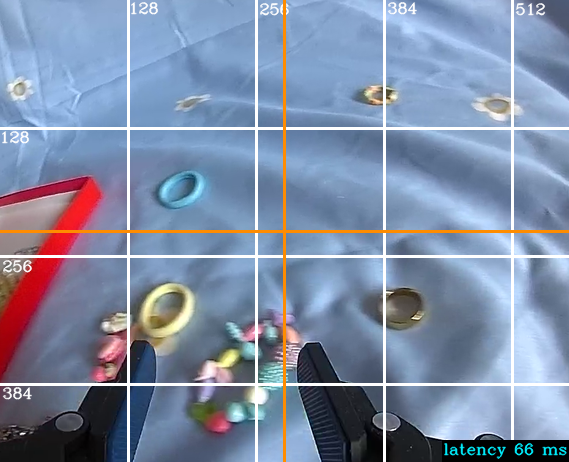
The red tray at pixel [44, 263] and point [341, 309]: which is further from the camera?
the red tray at pixel [44, 263]

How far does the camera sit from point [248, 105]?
36.2 cm

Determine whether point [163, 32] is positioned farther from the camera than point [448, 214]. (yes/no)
yes

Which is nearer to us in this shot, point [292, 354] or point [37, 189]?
point [292, 354]

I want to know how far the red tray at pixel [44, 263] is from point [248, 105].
24.5 cm

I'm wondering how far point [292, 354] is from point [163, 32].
48.6 cm

